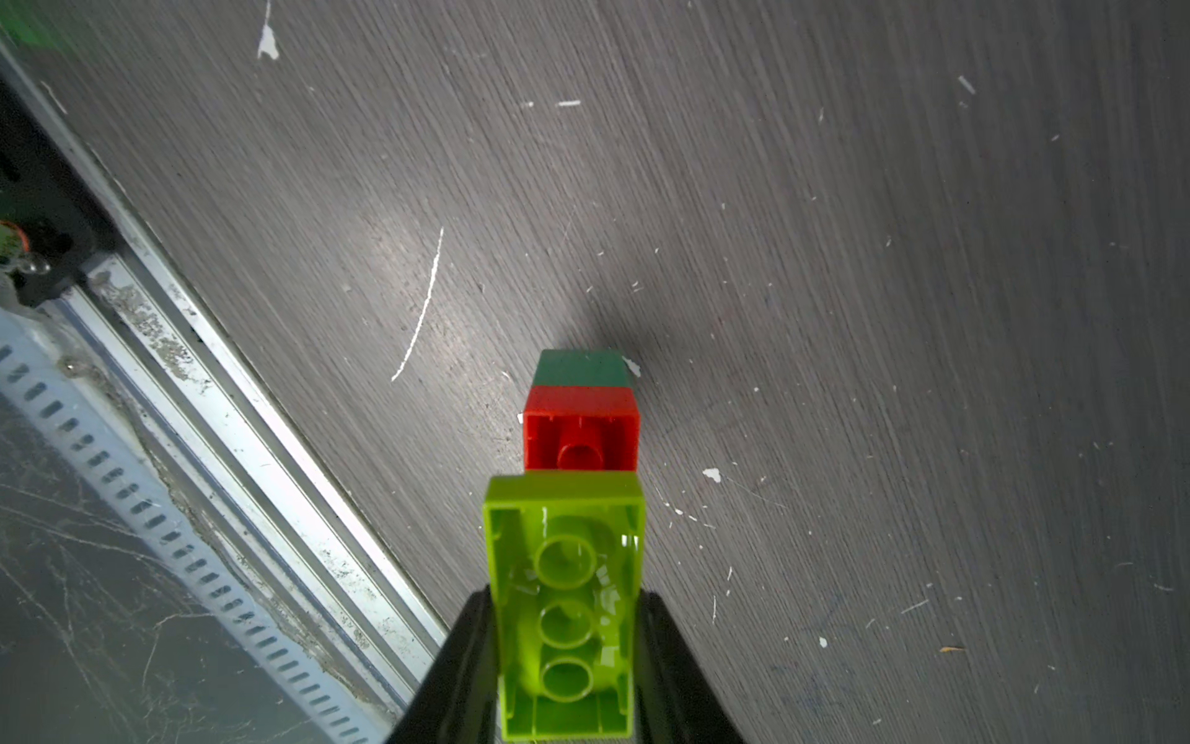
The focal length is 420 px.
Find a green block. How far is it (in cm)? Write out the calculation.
Location: (564, 520)
Edges: (494, 605), (636, 605)
Span in the image = 636 - 494 = 142 px
Physical span ~ 2.9 cm
Depth = focal length * physical span / span in the image = 420 * 2.9 / 142 = 8.6 cm
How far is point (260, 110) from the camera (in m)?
0.182
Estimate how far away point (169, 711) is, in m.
0.300
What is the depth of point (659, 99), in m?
0.175
